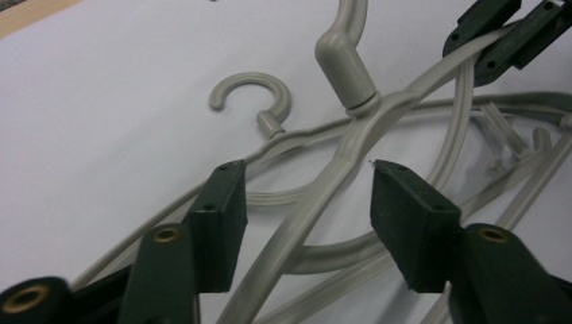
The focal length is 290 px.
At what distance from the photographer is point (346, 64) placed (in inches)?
3.93

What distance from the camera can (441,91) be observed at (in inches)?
9.99

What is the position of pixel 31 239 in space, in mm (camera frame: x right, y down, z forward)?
(-155, 47, 177)

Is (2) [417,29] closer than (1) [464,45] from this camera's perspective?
No

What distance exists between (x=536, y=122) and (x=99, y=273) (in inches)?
13.17

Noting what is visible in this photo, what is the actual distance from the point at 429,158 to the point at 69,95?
0.970ft

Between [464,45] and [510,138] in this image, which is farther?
[510,138]

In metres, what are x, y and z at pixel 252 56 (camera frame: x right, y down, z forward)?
(-0.032, -0.101, 0.278)

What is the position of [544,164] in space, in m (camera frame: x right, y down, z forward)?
(0.190, 0.001, 0.214)

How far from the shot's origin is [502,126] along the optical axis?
0.23 metres

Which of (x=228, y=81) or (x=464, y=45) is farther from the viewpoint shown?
(x=228, y=81)

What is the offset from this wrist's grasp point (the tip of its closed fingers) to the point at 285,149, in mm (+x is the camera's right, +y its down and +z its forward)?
(-10, -17, 98)

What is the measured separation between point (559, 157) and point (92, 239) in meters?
0.33

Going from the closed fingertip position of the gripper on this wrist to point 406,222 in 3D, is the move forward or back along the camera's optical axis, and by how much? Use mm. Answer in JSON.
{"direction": "back", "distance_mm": 34}

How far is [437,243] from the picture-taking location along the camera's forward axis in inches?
2.81

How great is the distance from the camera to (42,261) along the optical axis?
16.9 centimetres

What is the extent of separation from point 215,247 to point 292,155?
0.15m

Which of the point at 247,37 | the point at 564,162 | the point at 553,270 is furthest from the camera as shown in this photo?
the point at 247,37

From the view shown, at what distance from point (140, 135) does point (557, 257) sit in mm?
292

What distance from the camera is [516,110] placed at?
0.24 metres

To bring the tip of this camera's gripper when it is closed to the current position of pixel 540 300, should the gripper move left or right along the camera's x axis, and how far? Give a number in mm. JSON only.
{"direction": "right", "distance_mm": 33}

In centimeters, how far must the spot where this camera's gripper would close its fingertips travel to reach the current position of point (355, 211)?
9.0

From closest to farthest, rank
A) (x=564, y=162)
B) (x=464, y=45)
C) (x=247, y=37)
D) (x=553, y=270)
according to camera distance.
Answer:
(x=464, y=45) → (x=553, y=270) → (x=564, y=162) → (x=247, y=37)

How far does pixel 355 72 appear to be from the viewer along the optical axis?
0.332 feet

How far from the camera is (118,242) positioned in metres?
0.18

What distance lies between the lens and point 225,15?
31.5 cm

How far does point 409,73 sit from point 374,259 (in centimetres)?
17.8
